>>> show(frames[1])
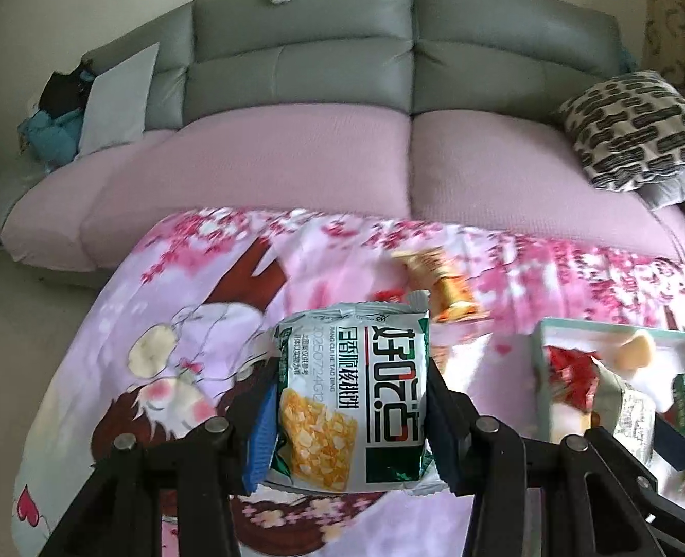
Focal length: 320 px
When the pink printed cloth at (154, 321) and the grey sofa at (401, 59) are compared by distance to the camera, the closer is the pink printed cloth.
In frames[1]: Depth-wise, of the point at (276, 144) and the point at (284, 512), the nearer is the point at (284, 512).
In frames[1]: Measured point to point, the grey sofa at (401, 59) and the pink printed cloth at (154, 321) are 89.9 centimetres apart.
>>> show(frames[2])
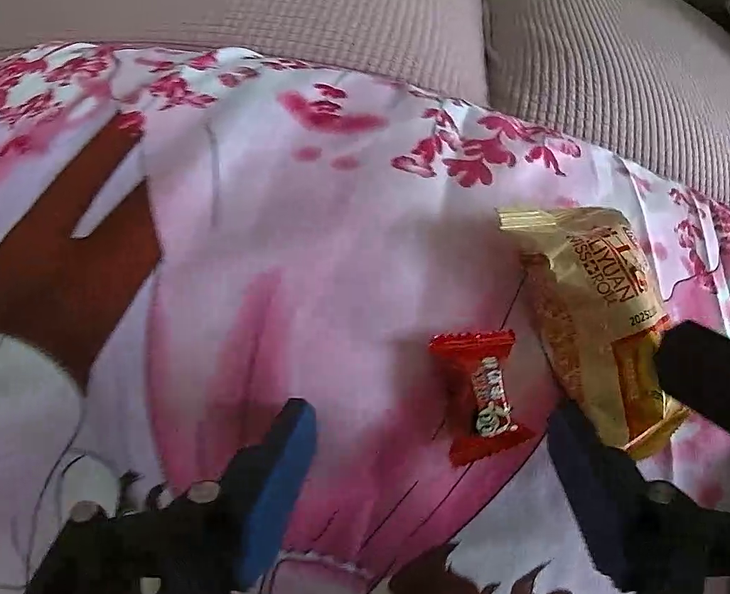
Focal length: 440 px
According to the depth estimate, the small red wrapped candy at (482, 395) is 12.5 centimetres from the camera.
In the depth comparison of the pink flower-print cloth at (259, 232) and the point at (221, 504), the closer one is the point at (221, 504).
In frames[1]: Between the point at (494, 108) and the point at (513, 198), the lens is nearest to the point at (513, 198).
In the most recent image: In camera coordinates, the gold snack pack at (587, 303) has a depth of 12.8 centimetres.
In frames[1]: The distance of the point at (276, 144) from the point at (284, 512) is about 63.7 centimetres.
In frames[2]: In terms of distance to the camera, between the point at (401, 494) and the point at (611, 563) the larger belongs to the point at (401, 494).
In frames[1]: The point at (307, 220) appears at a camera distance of 41.3 centimetres.
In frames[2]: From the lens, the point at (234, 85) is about 18.5 centimetres away.
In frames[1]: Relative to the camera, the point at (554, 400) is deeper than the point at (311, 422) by 13.4 centimetres.
